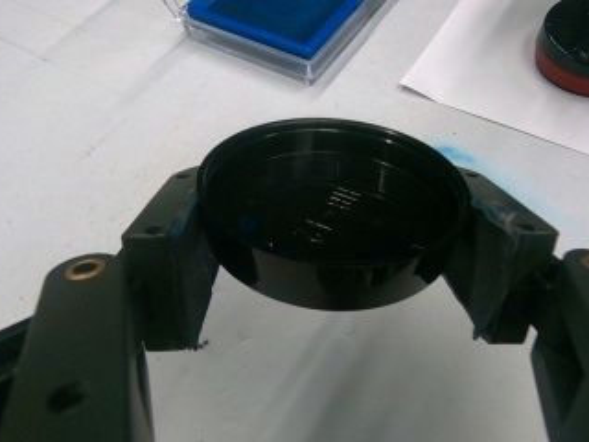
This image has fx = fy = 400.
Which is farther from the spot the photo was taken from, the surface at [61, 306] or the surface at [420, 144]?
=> The surface at [420, 144], it's more distant.
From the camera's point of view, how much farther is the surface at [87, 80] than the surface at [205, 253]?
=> The surface at [87, 80] sits 5.4 inches further back.
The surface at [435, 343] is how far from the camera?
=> Maybe 5.3 inches.
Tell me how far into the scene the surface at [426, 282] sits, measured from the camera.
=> Estimated at 3.0 inches.
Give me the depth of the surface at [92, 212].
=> The surface at [92, 212] sits about 7.1 inches away.
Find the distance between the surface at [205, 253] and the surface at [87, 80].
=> Straight line: 7.4 inches.
